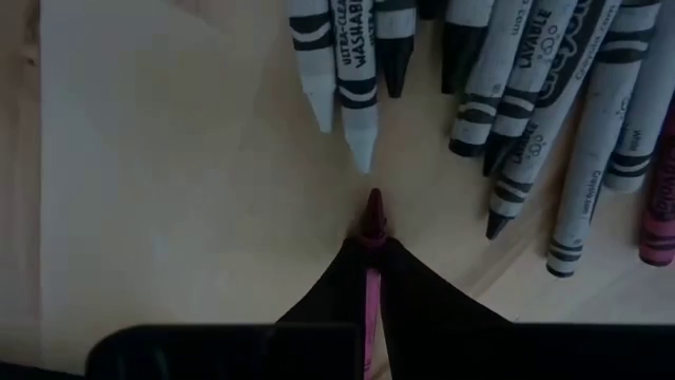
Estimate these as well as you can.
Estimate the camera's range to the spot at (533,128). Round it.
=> 8 cm
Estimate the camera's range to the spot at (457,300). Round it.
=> 7 cm
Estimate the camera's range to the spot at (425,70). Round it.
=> 8 cm
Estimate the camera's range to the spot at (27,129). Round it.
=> 8 cm
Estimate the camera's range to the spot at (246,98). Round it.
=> 8 cm
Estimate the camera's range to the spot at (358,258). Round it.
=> 9 cm
